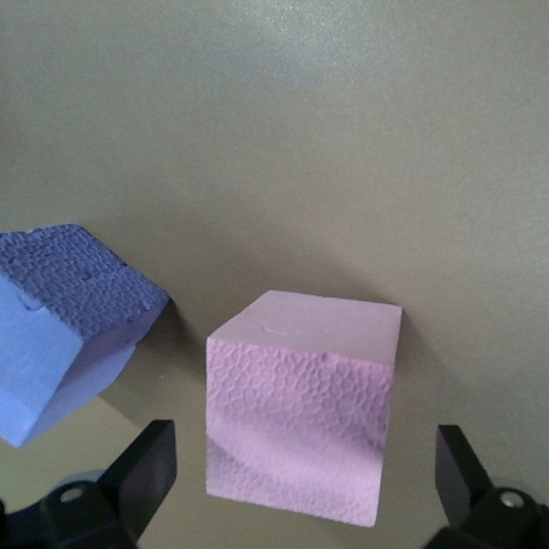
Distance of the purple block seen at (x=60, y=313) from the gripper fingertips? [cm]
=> 10.1 cm, roughly.
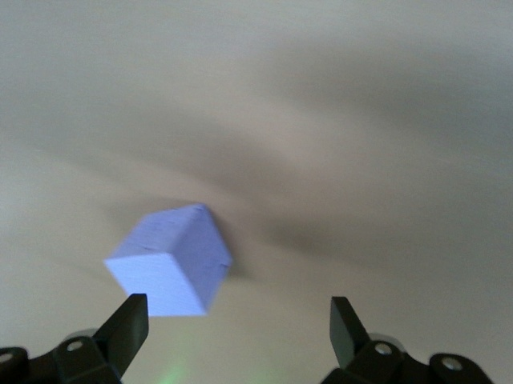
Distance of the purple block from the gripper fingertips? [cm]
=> 6.4 cm, roughly.
